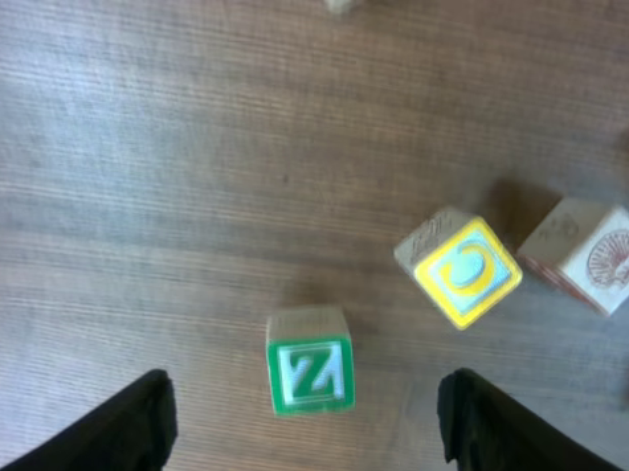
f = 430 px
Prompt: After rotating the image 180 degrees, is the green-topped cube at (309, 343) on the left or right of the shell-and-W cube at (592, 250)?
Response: right

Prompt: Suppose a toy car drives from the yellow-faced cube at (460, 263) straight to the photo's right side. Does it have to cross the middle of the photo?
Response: no

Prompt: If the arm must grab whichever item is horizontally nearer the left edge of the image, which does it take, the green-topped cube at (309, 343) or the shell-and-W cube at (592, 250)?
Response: the green-topped cube

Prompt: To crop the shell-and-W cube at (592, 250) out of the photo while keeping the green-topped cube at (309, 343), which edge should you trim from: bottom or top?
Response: top

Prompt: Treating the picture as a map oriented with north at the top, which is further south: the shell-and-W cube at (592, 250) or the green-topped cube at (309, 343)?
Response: the green-topped cube

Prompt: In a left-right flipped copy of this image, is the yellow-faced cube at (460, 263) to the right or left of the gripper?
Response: left

